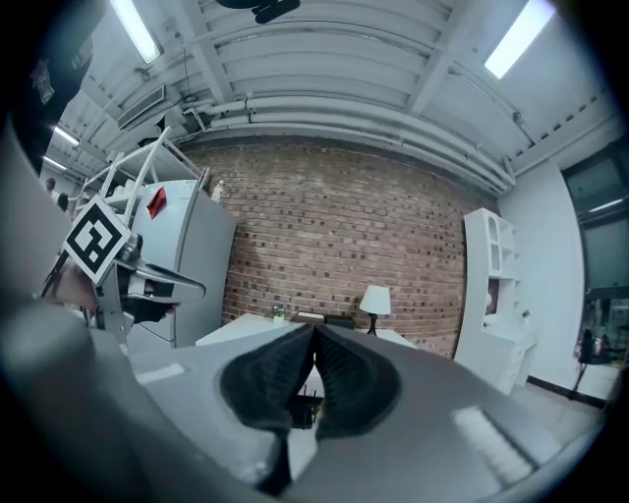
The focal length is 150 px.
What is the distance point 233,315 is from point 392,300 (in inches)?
54.35

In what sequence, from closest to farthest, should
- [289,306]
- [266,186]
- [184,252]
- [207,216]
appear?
1. [184,252]
2. [207,216]
3. [289,306]
4. [266,186]

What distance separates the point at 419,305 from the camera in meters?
1.171

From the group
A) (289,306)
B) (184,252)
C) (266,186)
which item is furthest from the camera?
(266,186)

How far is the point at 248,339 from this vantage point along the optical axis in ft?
0.248

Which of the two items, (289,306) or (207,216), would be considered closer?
(207,216)

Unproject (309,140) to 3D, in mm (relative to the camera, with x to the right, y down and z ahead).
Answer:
(-55, -1210, 1413)

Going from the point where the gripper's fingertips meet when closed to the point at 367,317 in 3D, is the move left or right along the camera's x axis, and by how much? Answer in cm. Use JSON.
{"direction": "right", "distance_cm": 44.9}

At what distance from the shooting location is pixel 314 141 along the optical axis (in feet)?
4.626

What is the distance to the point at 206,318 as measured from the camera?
87.3 centimetres

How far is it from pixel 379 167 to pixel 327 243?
3.282 feet

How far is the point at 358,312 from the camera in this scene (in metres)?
1.154

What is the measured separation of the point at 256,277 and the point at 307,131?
164.6cm

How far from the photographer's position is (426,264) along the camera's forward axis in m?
1.225

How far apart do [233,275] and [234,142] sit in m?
1.547

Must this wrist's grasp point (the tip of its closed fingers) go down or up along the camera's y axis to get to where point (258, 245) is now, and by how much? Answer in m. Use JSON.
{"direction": "up", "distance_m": 0.108}

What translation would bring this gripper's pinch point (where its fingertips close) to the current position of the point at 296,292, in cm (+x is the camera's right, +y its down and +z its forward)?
(-13.6, 27.6, 106.6)

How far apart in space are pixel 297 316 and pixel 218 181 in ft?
5.033

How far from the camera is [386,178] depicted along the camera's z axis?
1.347 m

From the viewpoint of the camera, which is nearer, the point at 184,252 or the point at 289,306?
the point at 184,252

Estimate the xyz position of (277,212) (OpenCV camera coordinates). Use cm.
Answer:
(-32.2, -34.3, 127.3)

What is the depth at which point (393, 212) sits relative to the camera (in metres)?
1.290

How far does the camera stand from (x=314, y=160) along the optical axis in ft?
4.478

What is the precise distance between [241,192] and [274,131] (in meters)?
0.866

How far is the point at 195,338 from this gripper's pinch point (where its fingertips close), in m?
1.105

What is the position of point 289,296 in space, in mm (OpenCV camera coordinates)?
(-199, 361, 1167)

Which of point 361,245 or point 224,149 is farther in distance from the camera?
point 224,149
